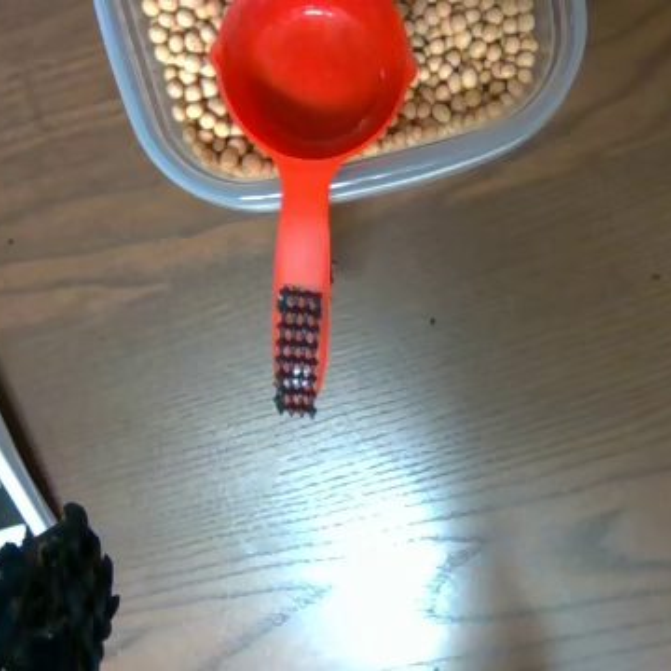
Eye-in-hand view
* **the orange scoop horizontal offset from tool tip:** left: 2.6 cm
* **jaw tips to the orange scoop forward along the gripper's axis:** 16.2 cm
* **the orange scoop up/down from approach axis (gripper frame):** up: 6.8 cm
